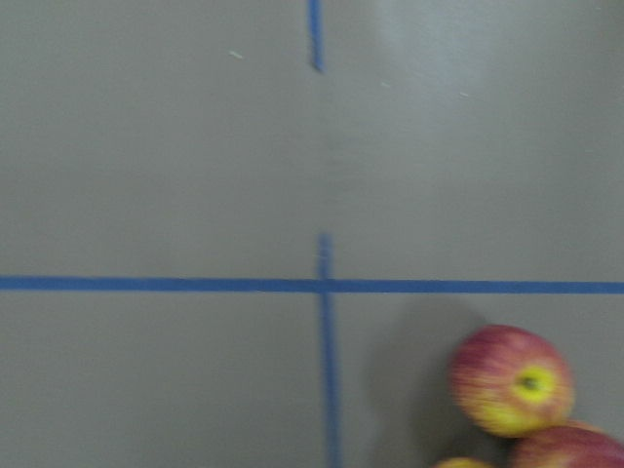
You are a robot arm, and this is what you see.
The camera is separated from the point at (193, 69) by 12.8 in.
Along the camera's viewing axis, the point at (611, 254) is 14.2 in out.
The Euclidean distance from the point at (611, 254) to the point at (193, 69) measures 13.9 in.
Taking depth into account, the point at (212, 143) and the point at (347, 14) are 5.7 in apart.
